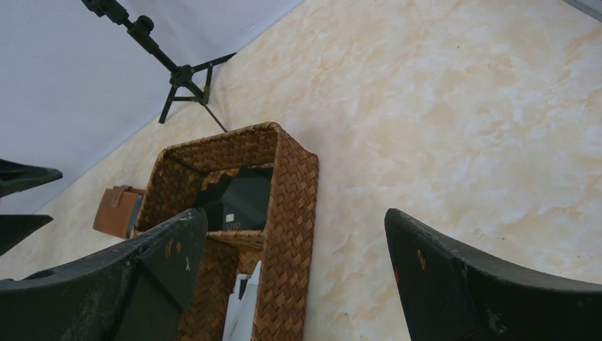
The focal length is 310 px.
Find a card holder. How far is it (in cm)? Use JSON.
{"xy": [117, 211], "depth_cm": 48.1}
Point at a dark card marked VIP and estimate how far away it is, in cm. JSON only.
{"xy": [241, 202], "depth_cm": 36.3}
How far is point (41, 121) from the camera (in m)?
0.56
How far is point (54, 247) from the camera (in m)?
0.58
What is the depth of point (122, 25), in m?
0.47
